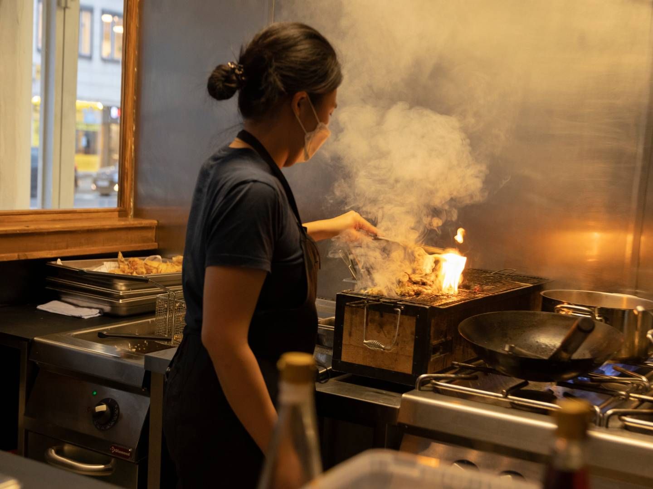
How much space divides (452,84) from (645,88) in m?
0.65

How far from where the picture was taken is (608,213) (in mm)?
2262

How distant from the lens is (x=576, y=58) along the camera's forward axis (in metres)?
2.29

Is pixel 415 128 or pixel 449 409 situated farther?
pixel 415 128

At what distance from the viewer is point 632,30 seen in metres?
2.20

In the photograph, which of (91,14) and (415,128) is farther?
(91,14)

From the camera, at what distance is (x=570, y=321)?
1.82 meters

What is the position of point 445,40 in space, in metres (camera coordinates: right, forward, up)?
(0.44, 2.51, 0.75)

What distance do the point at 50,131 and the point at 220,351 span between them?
7.28 feet

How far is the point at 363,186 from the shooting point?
8.94 ft

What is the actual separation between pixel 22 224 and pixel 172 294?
0.94 metres

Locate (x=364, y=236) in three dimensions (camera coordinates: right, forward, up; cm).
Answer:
(12, 216, 2)

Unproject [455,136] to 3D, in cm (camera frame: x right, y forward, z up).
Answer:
(47, 250, 39)

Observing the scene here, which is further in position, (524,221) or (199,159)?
(199,159)

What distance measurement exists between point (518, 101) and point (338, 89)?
72 cm

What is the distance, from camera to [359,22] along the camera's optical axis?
269cm

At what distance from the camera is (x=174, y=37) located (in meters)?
3.19

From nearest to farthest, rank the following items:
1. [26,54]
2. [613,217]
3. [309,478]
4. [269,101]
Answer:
[309,478], [269,101], [613,217], [26,54]

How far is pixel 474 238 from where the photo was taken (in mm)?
2502

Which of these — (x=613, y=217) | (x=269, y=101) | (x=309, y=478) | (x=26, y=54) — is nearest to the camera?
(x=309, y=478)

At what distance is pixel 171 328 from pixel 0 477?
1430mm

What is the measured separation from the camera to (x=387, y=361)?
5.92 ft

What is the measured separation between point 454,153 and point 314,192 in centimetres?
64
